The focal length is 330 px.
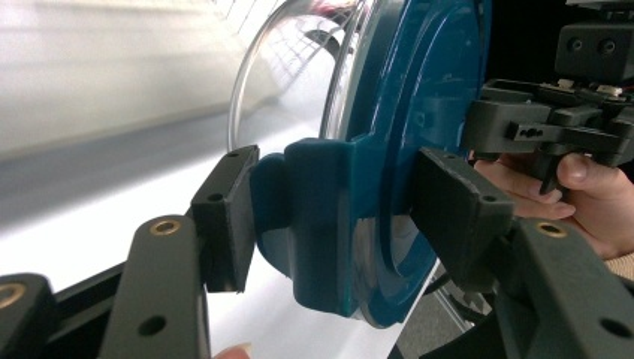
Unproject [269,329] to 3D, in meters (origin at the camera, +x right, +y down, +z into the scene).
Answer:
(-0.037, 0.119, 0.256)

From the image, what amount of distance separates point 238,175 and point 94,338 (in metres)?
0.047

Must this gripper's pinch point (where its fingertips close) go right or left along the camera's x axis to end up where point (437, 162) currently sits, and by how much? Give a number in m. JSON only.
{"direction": "right", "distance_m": 0.032}

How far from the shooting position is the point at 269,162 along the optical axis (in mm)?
95

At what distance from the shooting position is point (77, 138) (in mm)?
231

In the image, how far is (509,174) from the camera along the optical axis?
22.3 cm

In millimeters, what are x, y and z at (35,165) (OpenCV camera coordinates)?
(-192, -10, 219)

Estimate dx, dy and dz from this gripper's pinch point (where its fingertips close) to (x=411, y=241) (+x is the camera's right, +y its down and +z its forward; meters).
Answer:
(0.035, 0.031, 0.029)

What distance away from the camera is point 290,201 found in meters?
0.094

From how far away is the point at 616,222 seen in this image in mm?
213

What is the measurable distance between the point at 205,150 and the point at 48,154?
11.6cm

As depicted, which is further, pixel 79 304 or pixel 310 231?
pixel 310 231

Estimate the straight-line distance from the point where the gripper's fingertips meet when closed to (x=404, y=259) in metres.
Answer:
0.054

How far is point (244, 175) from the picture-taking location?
0.302ft

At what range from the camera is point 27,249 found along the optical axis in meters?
0.195

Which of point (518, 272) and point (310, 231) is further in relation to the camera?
point (310, 231)

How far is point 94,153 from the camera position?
246mm

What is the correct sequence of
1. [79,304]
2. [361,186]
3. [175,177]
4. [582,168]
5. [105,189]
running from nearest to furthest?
[79,304], [361,186], [582,168], [105,189], [175,177]

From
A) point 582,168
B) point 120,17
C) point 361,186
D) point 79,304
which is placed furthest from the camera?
point 120,17

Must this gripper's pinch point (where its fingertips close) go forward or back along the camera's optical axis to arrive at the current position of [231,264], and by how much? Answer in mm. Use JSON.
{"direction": "back", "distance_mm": 27}

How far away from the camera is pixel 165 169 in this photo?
273 millimetres

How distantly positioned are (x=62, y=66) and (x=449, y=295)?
1.552 meters

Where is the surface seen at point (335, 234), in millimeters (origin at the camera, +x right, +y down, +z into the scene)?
(5, 15, 90)

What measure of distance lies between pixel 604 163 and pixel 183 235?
212 millimetres

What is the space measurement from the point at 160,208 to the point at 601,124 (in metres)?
0.295

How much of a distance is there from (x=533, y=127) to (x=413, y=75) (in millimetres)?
95
